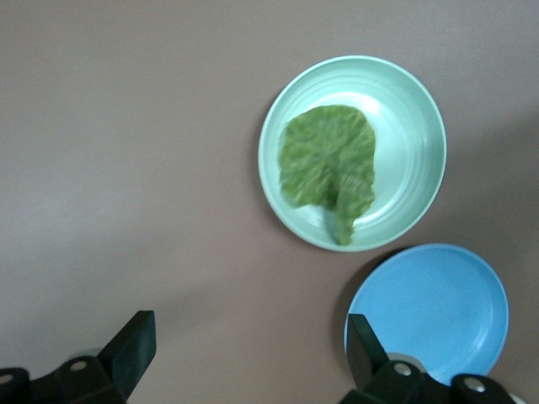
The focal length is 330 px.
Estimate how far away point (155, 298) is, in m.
0.359
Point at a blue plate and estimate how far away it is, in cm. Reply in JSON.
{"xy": [433, 303], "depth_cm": 38.5}
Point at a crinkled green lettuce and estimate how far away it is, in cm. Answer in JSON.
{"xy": [326, 157], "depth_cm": 34.2}
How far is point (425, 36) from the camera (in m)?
0.348
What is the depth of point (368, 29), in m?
0.342
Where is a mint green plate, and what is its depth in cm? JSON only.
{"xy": [399, 108], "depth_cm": 34.7}
